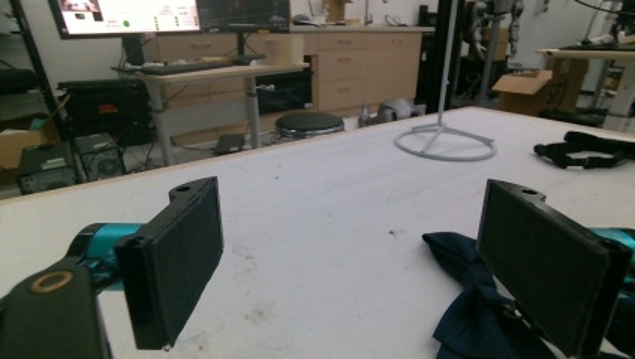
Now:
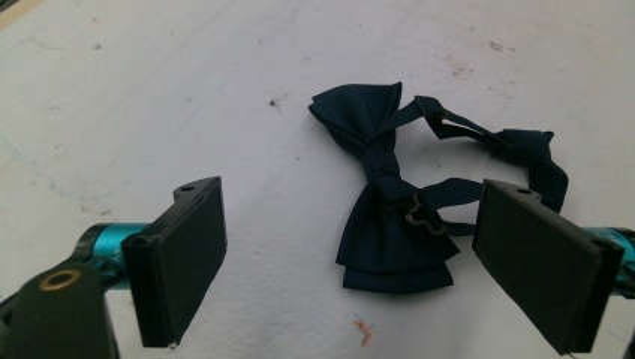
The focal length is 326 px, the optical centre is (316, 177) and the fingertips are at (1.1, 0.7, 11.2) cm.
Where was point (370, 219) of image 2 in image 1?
[467, 314]
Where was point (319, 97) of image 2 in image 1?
[431, 233]
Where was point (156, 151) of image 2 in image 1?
[297, 235]
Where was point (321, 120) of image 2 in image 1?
[430, 245]
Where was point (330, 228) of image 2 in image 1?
[426, 319]
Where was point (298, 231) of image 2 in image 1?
[398, 313]
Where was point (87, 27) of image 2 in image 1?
[274, 168]
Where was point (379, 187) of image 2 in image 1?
[480, 290]
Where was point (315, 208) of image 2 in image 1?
[414, 302]
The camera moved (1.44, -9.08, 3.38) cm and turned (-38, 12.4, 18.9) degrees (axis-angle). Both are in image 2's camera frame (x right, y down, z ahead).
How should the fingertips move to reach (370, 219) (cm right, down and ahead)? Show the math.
Same point in image 1: (467, 314)
Lens distortion: small
Corrected for the turn = (467, 314) rotated by (38, -12.4, -18.9) degrees = (384, 49)
Disparity in y = 49 - 219 = -170 px
Pixels from centre = 49 - 177 = -128 px
Depth = (focal length · move down - pixels from centre · move ahead) / disparity = (326 · (-9.08) - (-128) · 3.38) / (-170) = (-2960.08 - (-432.64)) / (-170) = -2527.44 / (-170) = 14.9 cm
Right of the camera = (x - centre x) · depth / focal length = (370 - 316) · 14.9 / 326 = 2.5 cm
Down from the camera = (y - centre y) · depth / focal length = (219 - 177) · 14.9 / 326 = 1.9 cm
From the fingertips = (right, down, depth) - fingertips = (2.5, 1.9, 14.9) - (1.1, 0.7, 11.2) = (1.4, 1.2, 3.7) cm
Between the fingers? no
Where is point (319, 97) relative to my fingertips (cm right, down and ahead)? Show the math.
Same point in image 1: (431, 233)
Lens distortion: small
Corrected for the turn = (431, 233) rotated by (38, -12.4, -18.9) degrees = (340, -26)
Disparity in y = -26 - 97 = -123 px
Pixels from centre = -26 - 177 = -203 px
Depth = (focal length · move down - pixels from centre · move ahead) / disparity = (326 · (-9.08) - (-203) · 3.38) / (-123) = (-2960.08 - (-686.14)) / (-123) = -2273.94 / (-123) = 18.5 cm
Right of the camera = (x - centre x) · depth / focal length = (319 - 316) · 18.5 / 326 = 0.2 cm
Down from the camera = (y - centre y) · depth / focal length = (97 - 177) · 18.5 / 326 = -4.5 cm
From the fingertips = (right, down, depth) - fingertips = (0.2, -4.5, 18.5) - (1.1, 0.7, 11.2) = (-0.9, -5.2, 7.3) cm
Between the fingers? no
